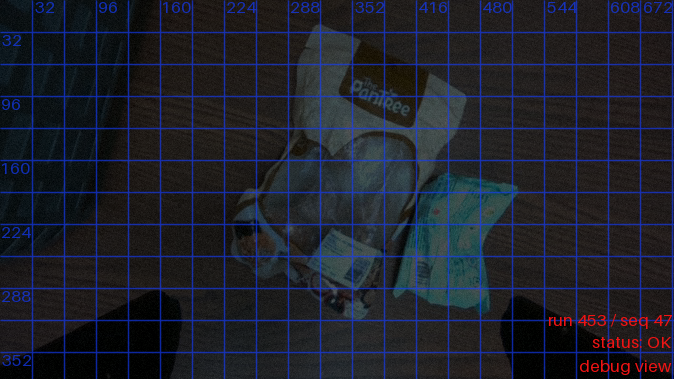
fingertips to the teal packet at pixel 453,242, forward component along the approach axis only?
That'd be 17.2 centimetres.
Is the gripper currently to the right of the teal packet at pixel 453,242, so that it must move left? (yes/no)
No
